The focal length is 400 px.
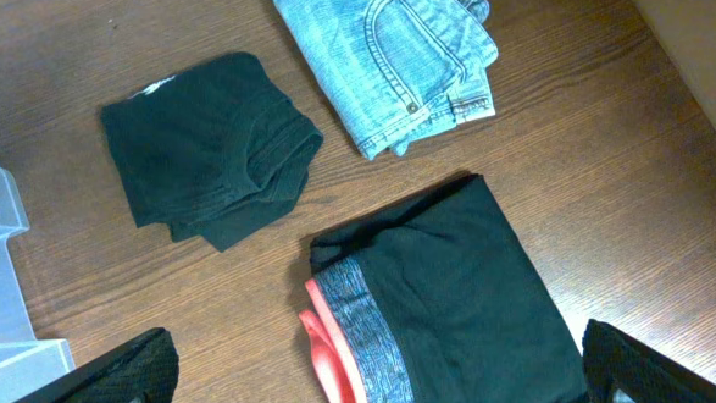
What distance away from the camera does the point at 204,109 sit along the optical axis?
0.348 meters

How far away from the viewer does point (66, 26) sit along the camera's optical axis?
39.3cm

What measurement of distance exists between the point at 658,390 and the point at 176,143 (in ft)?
1.155

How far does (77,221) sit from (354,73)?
281 mm

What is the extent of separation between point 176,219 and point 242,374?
5.64 inches

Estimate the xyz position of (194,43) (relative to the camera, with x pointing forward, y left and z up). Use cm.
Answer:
(39.3, 16.1, 15.6)

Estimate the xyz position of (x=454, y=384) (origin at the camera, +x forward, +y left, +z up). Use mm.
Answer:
(309, -76, -144)

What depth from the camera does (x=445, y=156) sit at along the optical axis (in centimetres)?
37.6

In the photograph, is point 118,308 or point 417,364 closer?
point 417,364

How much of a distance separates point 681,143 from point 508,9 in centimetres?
21.8

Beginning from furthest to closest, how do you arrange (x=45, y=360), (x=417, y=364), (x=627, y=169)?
1. (x=627, y=169)
2. (x=45, y=360)
3. (x=417, y=364)

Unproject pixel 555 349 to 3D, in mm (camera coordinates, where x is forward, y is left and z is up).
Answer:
(328, -167, -125)

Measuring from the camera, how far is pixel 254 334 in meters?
0.343

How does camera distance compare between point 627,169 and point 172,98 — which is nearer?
point 172,98

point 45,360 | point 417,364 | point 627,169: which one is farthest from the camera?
point 627,169

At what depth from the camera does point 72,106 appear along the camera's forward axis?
37.8cm

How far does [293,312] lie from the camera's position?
34.7 centimetres

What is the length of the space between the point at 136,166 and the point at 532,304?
35.8 cm

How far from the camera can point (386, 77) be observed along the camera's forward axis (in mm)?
345

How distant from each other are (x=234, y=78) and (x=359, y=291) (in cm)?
21.7

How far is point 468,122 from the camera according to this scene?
1.257 feet

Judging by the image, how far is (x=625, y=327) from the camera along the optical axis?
1.152ft

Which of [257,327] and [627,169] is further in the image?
[627,169]
